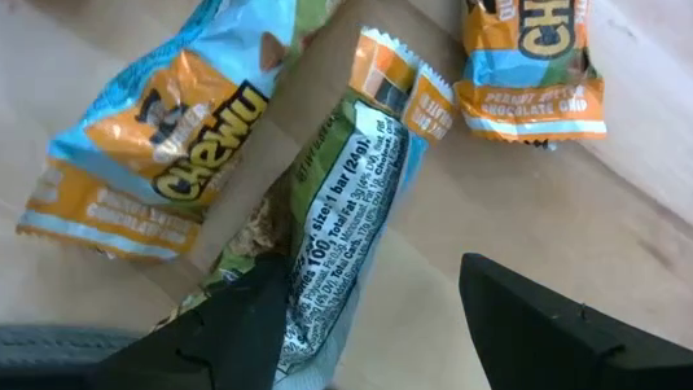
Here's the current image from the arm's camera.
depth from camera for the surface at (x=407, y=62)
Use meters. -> 0.086 m
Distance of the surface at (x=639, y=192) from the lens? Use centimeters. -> 11.7 cm
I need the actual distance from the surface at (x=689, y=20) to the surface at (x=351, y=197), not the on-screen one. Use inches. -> 4.3 in
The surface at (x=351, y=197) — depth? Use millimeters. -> 87 mm
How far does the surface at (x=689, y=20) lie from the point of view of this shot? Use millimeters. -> 116 mm
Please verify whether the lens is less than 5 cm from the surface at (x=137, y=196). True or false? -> false
